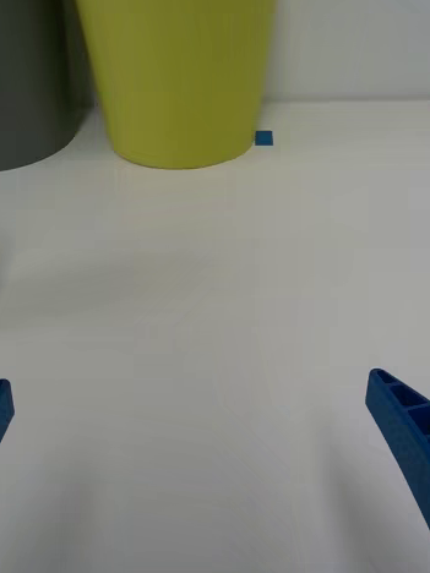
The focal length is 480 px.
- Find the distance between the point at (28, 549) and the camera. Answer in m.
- 0.204 metres
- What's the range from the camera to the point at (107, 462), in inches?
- 9.2 inches
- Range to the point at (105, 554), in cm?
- 20.4 centimetres
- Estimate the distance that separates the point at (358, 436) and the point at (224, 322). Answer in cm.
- 10.1 centimetres
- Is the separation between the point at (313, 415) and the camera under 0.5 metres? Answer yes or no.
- yes
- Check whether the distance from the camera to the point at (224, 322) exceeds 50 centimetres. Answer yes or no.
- no
